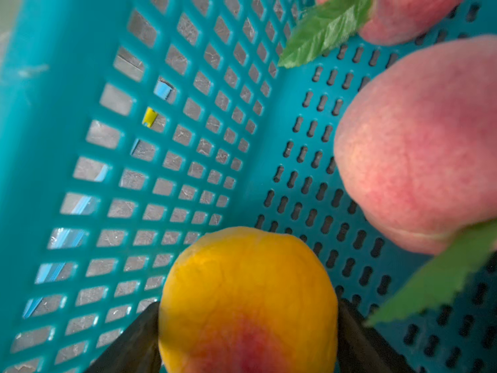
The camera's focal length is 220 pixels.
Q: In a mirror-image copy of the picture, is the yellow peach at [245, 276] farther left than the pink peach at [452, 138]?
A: no
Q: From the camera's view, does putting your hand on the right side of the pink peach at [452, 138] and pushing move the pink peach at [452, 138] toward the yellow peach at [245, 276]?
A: yes
